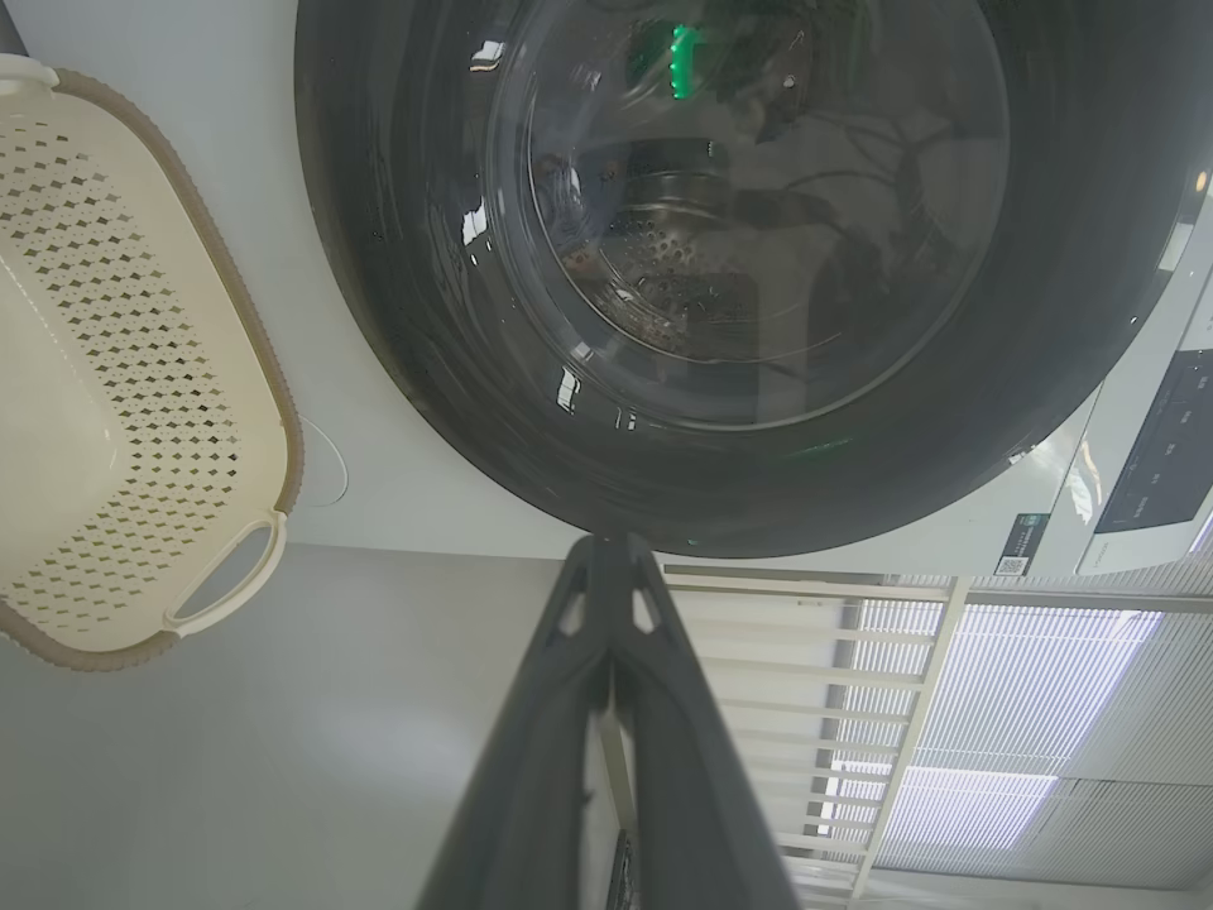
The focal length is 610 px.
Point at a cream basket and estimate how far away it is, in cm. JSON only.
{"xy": [62, 440], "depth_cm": 40.7}
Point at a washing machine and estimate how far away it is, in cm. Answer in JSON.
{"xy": [792, 286], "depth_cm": 37.9}
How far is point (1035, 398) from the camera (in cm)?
33.5
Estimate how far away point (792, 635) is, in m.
1.718
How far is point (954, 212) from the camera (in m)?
0.322
